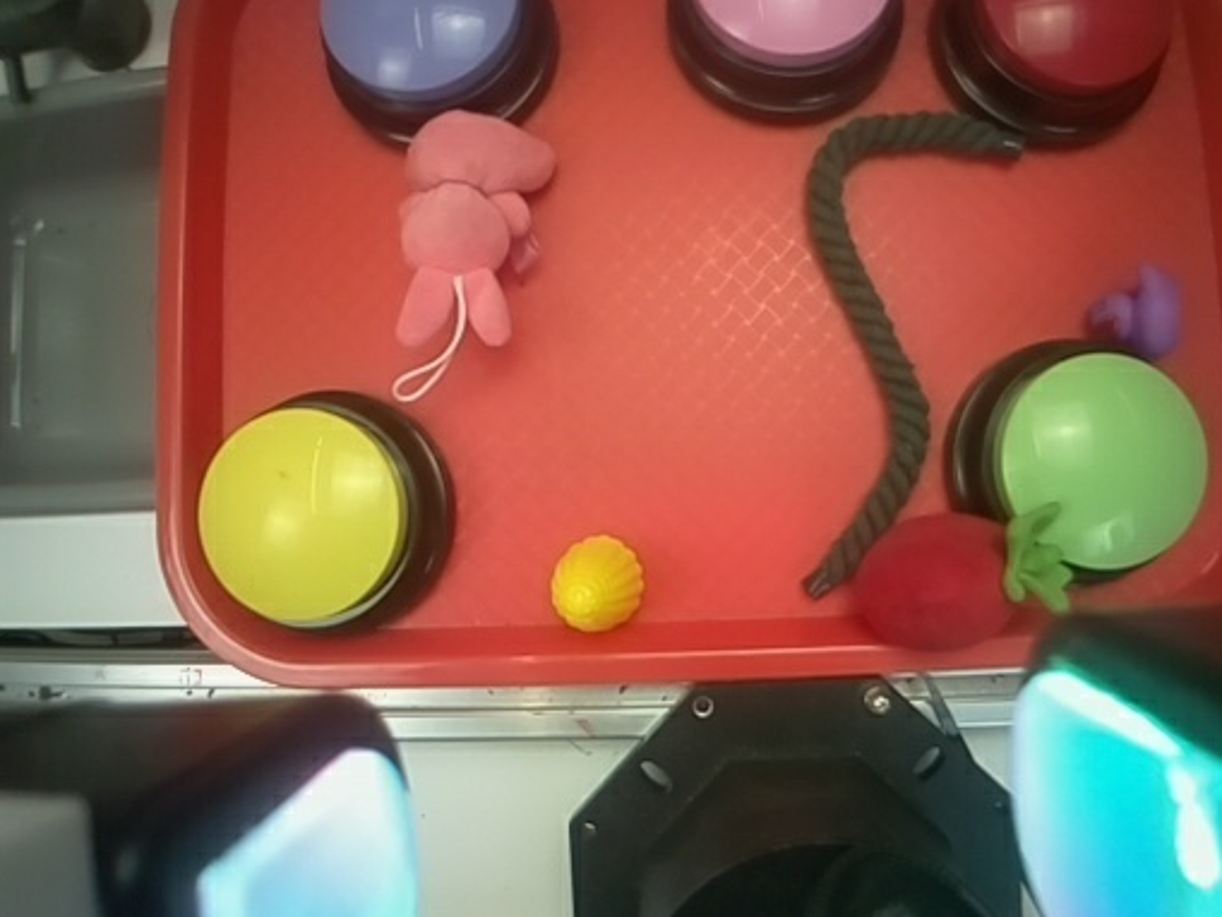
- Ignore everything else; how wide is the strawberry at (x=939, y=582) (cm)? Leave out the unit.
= 5.1
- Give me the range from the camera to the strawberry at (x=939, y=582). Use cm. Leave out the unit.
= 24.5
